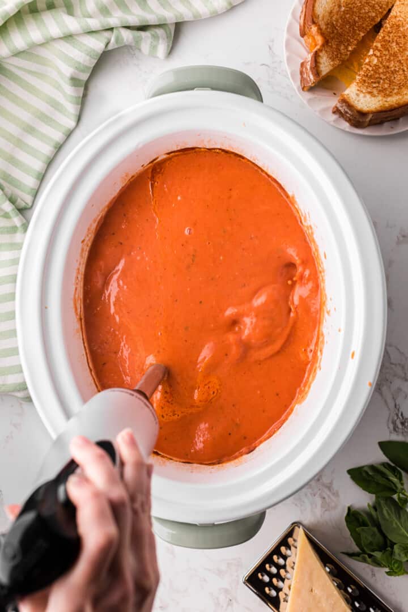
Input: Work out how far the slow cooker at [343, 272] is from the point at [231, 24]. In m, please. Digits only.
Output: 0.317
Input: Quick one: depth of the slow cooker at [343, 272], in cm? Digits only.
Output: 75.4
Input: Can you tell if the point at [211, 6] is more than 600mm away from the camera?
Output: yep
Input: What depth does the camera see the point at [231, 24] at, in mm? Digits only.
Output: 909
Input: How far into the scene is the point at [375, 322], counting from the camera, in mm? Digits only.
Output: 746
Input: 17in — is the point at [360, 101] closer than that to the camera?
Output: nope
